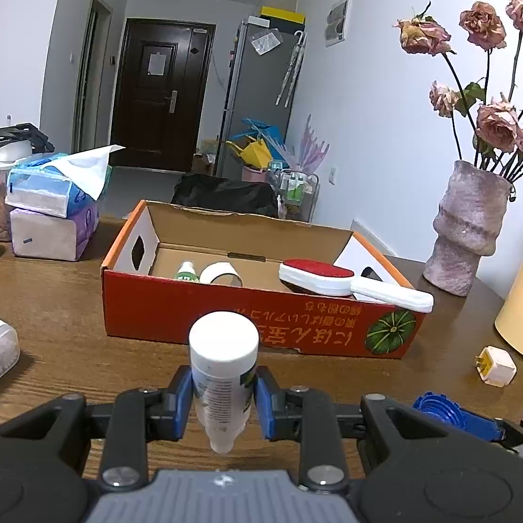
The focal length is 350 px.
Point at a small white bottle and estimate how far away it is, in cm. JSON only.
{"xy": [223, 374], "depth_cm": 11.7}
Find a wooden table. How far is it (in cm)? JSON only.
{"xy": [62, 322], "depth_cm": 32.4}
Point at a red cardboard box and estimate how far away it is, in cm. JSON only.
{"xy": [164, 310], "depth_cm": 30.5}
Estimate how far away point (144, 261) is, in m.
0.42
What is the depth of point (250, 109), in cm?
270.5
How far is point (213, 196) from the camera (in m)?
1.54
